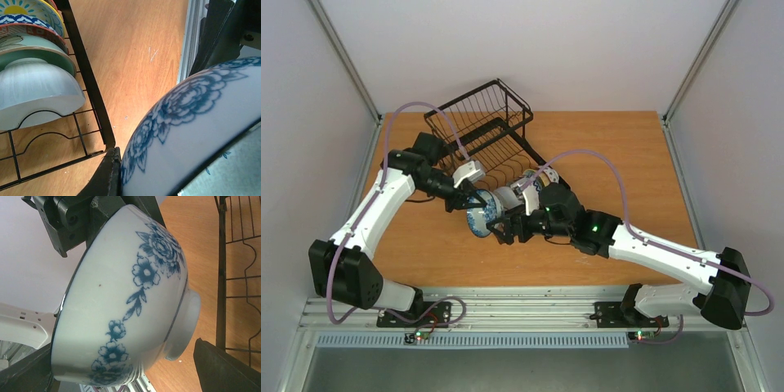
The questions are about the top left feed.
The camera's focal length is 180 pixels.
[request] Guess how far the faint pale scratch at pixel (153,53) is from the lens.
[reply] 0.43 m
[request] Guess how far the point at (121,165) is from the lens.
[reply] 0.08 m
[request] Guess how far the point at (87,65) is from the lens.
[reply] 0.28 m
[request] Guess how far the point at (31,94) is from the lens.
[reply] 0.18 m
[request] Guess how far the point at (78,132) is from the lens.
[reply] 0.29 m
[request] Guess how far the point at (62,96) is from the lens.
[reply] 0.20 m
